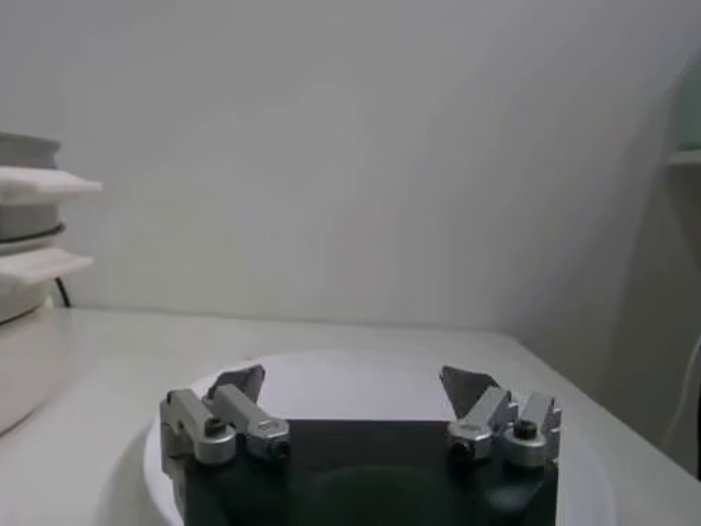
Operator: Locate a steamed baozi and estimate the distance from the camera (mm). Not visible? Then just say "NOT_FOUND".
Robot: NOT_FOUND
Operator: Where in the image can you see a plate? Not visible? Then just say "NOT_FOUND".
Robot: 341,379
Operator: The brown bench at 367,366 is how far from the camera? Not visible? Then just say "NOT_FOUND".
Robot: NOT_FOUND
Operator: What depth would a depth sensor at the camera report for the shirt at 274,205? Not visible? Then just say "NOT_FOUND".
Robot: NOT_FOUND
